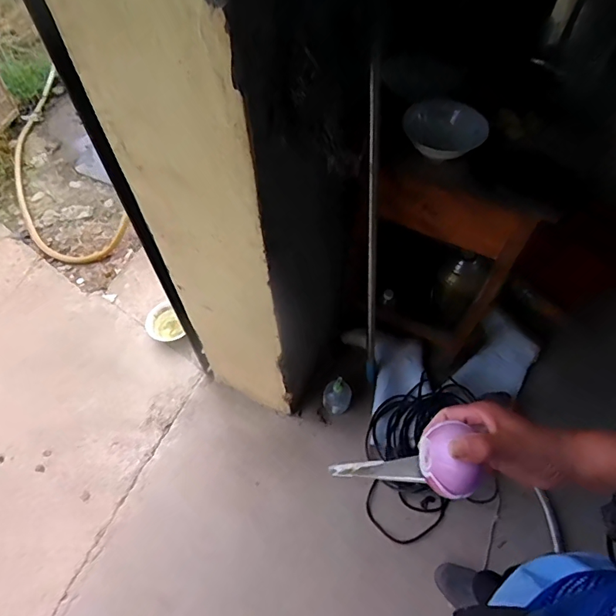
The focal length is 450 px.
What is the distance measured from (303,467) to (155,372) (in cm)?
63.6

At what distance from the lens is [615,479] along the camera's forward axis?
15.41 inches

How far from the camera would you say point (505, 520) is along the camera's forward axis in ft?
4.24

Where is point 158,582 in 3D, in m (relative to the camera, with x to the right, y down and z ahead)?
(-0.429, 0.786, 1.294)

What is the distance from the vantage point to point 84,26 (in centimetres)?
58.0

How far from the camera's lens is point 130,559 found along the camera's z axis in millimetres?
1318

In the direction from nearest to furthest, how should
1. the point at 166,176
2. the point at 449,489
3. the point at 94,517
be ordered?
the point at 449,489
the point at 166,176
the point at 94,517

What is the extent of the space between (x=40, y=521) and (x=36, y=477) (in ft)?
0.46

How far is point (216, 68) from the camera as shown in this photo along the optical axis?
540mm

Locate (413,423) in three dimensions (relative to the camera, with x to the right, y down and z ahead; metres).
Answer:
(0.340, 0.372, 1.460)

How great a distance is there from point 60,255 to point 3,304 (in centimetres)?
30.4

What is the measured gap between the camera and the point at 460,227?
107.0 cm

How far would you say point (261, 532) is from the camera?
1.35m

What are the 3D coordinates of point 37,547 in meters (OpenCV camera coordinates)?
(-0.787, 0.697, 1.314)

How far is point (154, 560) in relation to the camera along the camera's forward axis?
1.32 metres

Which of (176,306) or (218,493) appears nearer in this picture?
(176,306)

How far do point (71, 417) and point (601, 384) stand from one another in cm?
183.8

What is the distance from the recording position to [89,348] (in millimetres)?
1712

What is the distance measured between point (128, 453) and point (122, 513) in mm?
176

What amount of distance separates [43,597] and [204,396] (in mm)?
691

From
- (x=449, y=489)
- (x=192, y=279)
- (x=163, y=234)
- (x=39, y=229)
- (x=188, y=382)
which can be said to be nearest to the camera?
(x=449, y=489)

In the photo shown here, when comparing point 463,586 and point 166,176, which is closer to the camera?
point 166,176

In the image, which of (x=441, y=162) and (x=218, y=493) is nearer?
(x=441, y=162)
